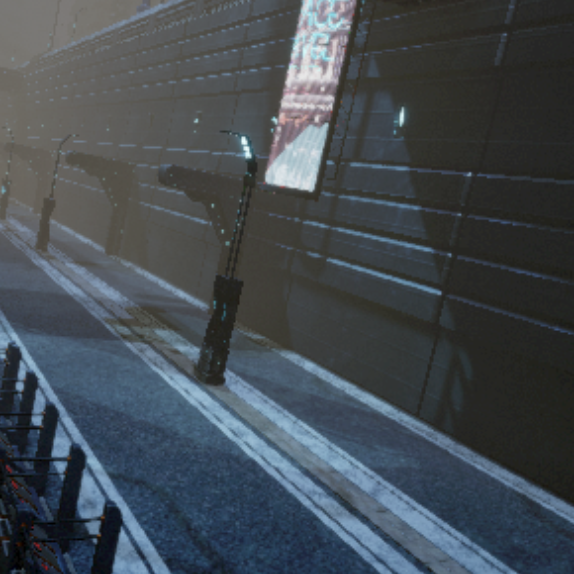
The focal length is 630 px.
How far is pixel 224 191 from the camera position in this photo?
2168 cm

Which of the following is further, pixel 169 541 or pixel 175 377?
pixel 175 377

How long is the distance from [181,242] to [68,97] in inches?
944

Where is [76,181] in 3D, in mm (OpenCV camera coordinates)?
(-14234, -7141, 40553)

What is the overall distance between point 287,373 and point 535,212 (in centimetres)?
716

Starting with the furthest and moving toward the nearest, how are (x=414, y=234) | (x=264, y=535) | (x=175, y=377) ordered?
(x=414, y=234), (x=175, y=377), (x=264, y=535)

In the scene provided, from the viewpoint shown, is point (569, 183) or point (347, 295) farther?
point (347, 295)

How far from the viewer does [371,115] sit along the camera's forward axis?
726 inches

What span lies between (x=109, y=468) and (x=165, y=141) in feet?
75.5

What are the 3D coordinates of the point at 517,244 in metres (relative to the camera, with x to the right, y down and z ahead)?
(4.66, -0.93, 14.19)

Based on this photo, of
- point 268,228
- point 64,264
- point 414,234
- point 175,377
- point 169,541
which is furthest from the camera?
point 64,264

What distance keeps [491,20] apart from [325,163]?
5.66 meters

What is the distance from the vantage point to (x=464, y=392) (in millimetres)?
15122

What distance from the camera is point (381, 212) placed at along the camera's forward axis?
17.4 meters

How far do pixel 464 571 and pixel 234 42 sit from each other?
21.2 metres

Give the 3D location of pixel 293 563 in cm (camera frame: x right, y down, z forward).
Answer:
(2, 343, 820)

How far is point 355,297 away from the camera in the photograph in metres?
18.2

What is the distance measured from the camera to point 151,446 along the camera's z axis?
10.4 meters

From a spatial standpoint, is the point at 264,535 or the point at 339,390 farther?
the point at 339,390

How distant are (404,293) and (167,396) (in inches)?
265

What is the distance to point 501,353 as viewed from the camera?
14.5m

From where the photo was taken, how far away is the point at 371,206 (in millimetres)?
17759

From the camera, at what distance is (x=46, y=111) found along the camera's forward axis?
165ft
